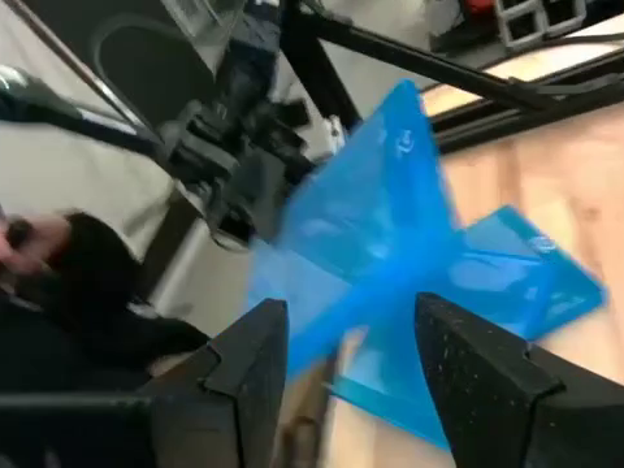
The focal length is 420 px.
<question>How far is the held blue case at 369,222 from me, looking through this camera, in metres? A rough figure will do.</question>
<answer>Somewhere near 0.22 metres.</answer>
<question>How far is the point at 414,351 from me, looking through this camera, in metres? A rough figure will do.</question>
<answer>Somewhere near 0.35 metres.</answer>
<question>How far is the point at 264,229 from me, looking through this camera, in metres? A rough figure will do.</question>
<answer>Somewhere near 0.32 metres.</answer>
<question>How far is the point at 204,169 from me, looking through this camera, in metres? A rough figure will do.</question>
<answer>Somewhere near 0.35 metres.</answer>
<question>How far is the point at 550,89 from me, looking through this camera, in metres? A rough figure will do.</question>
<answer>Somewhere near 0.46 metres.</answer>
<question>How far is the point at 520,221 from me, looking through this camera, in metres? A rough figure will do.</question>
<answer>Somewhere near 0.39 metres.</answer>
